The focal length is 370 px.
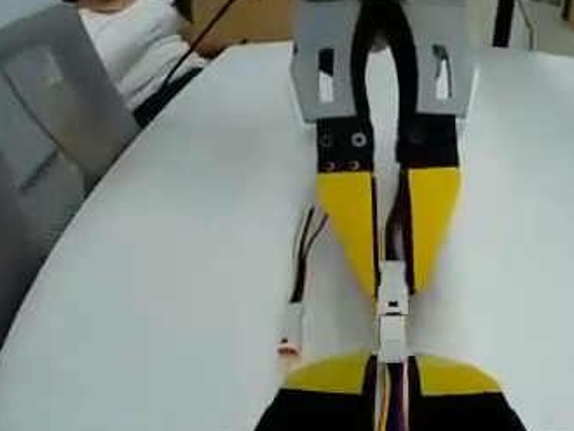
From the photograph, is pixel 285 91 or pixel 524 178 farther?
pixel 285 91

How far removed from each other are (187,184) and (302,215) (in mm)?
102

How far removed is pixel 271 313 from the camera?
0.607ft

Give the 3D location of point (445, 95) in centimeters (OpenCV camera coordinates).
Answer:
(6.2, -4.8, 13.2)

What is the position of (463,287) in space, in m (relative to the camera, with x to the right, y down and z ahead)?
(0.090, 0.039, 0.175)

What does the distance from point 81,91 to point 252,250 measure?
25.0 centimetres

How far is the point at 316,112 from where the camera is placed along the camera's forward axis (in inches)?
5.53

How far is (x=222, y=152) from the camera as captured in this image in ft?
1.008

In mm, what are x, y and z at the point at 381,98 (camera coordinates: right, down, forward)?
(92, -118, 350)

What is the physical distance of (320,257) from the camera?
0.208 m

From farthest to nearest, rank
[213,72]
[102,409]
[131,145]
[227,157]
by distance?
[213,72]
[131,145]
[227,157]
[102,409]

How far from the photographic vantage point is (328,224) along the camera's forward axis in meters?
0.226

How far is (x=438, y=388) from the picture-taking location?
0.277 ft

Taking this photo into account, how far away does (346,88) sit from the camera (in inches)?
5.46

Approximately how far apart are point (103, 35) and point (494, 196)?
2.586 ft

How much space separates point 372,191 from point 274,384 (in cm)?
9.7

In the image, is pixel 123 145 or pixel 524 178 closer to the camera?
pixel 524 178

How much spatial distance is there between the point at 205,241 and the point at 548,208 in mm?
229

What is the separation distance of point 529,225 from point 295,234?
148 mm

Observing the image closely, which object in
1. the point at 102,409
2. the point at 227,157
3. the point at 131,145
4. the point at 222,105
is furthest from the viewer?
the point at 222,105

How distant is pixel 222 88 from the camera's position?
419mm

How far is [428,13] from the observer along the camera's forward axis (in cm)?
13.1
